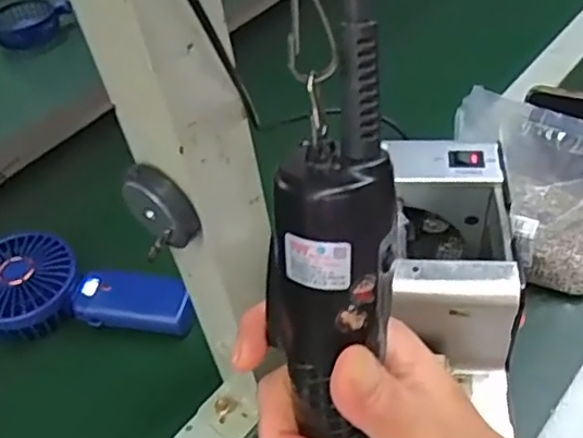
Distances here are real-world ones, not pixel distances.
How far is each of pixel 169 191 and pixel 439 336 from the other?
0.168m

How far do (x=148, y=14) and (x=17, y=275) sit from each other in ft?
1.142

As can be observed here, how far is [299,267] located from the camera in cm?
20.2

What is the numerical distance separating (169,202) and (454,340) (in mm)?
174

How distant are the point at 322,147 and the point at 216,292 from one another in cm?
18.2

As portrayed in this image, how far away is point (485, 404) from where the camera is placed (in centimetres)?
34.9

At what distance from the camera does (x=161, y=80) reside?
0.819 ft

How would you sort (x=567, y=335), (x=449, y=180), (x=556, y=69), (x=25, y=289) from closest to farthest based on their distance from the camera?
(x=449, y=180)
(x=567, y=335)
(x=25, y=289)
(x=556, y=69)

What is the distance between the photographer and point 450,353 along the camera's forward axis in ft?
1.176

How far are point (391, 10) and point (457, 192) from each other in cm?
109.2

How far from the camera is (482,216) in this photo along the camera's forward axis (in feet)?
1.286

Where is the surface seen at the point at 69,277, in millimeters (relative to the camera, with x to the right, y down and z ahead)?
(-178, 47, 522)

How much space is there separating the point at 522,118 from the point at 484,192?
0.114 meters

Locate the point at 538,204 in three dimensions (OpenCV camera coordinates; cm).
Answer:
(19.2, -1.1, 49.2)

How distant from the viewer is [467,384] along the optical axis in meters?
0.357

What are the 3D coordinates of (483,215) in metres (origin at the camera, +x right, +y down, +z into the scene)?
(0.118, -0.002, 0.392)

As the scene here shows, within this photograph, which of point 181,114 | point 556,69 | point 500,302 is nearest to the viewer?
point 181,114

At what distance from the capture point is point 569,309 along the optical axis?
0.479 m

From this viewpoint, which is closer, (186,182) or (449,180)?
(186,182)

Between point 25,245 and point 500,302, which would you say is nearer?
point 500,302

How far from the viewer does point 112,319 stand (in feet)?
1.661

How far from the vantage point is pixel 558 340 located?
1.512ft

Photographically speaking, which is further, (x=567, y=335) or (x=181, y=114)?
(x=567, y=335)
